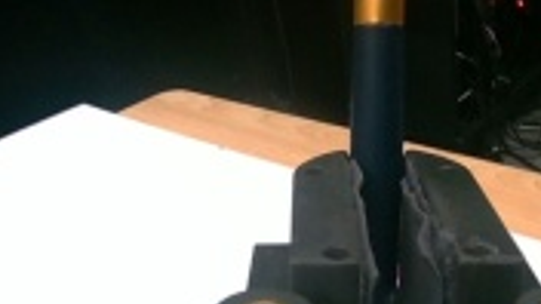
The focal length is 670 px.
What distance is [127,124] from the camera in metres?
0.59

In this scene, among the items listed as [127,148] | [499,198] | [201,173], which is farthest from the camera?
[127,148]

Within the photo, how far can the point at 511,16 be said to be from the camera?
1885mm

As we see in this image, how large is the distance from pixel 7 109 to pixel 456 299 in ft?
3.62

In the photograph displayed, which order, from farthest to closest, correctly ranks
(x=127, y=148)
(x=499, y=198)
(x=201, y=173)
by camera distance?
(x=127, y=148) > (x=201, y=173) > (x=499, y=198)

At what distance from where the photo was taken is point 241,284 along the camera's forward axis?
0.36 meters

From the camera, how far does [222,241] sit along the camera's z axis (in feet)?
1.32

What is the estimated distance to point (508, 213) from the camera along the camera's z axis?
0.40 m

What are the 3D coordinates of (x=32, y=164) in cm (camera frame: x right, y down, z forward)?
(-18.6, 1.0, 54.1)

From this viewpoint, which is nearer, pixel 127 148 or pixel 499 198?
pixel 499 198

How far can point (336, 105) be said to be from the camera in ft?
5.52

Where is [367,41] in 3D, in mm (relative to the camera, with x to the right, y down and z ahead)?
(13, -14, 86)

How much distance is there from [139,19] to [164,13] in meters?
0.07

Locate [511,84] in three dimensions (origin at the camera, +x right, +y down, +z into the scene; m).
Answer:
(0.700, -0.196, 1.892)

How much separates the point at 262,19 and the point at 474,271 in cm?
147.4

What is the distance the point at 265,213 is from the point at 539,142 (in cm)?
154.7

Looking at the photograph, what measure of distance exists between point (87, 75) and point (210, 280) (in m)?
0.91

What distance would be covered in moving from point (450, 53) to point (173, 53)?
677 mm

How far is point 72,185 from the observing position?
0.50m

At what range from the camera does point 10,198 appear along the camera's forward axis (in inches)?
19.51

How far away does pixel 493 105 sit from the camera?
183.9 centimetres
